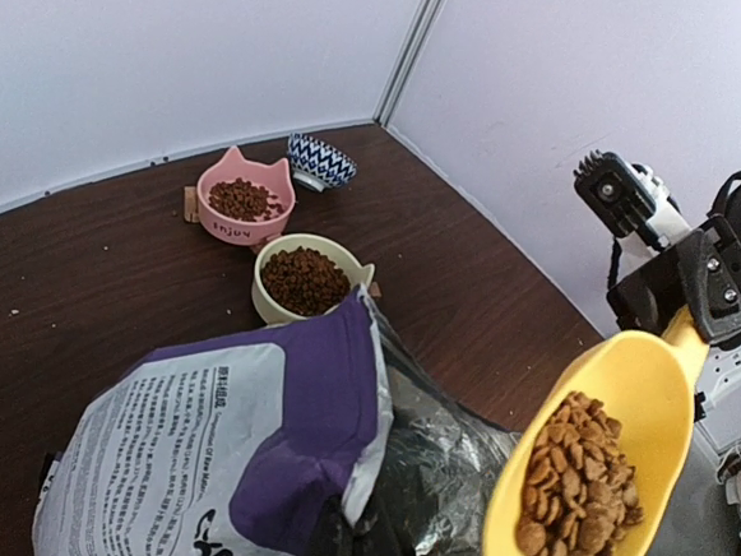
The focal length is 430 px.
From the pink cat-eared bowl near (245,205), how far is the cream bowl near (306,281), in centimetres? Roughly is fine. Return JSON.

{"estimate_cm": 15}

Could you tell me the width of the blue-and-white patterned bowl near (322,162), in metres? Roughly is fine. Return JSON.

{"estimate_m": 0.10}

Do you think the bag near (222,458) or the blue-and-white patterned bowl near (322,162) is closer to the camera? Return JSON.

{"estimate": "bag"}

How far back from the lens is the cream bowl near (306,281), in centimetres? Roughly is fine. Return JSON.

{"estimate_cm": 47}

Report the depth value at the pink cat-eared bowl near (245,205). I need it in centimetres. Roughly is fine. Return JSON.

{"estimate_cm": 54}

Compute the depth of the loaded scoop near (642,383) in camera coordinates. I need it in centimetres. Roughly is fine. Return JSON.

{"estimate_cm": 13}

